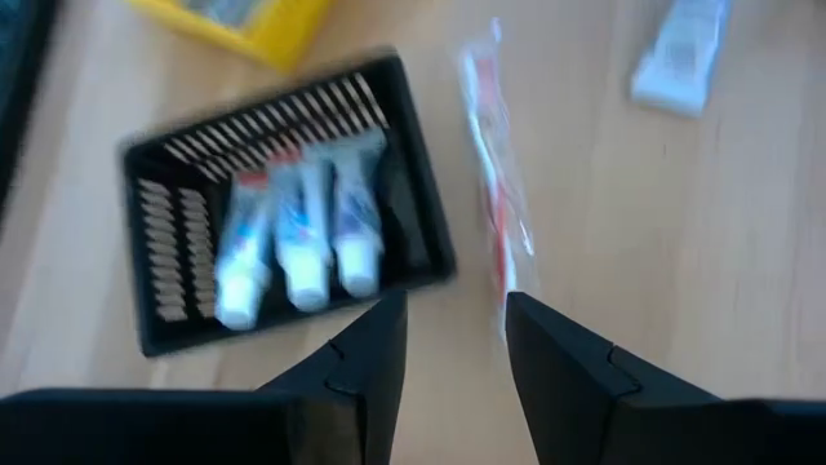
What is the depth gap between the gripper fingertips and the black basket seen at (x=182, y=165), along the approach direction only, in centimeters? 13.6
